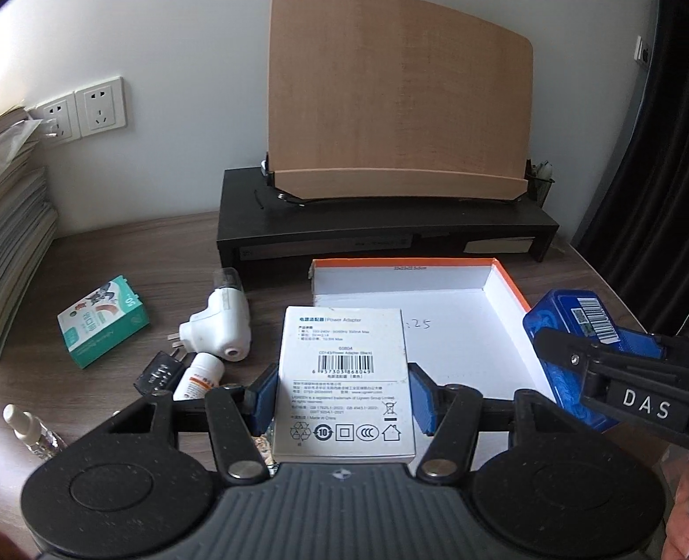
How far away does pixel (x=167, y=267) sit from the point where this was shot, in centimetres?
39.2 centimetres
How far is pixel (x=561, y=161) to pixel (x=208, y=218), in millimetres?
771 millimetres
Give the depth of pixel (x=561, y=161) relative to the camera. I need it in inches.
24.7 inches
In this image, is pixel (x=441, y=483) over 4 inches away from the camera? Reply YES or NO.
NO
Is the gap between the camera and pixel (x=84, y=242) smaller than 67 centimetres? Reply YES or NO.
YES
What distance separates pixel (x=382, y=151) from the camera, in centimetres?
38.7 centimetres
